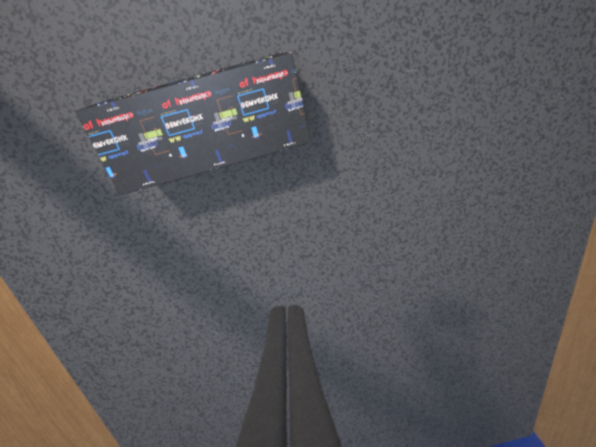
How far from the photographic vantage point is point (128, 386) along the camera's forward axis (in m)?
0.578

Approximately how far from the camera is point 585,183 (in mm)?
531

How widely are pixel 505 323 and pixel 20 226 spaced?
80.7 cm

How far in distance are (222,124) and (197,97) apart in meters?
0.032

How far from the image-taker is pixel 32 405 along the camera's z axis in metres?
1.707

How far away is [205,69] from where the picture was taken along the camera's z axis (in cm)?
38.1

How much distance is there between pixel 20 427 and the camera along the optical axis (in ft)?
5.783

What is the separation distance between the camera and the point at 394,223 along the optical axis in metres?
0.511

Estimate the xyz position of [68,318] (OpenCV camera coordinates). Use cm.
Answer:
(-34.0, 14.1, 50.0)

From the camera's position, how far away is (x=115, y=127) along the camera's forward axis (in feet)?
1.025

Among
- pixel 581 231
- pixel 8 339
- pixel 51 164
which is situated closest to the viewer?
pixel 51 164

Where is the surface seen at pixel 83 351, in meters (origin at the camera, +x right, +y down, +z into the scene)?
(-0.337, 0.201, 0.531)

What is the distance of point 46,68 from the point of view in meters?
0.359

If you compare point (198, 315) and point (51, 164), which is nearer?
point (51, 164)

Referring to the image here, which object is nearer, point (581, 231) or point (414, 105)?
point (414, 105)

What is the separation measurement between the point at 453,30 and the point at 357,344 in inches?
19.82

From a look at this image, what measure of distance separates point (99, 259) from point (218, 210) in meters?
0.178
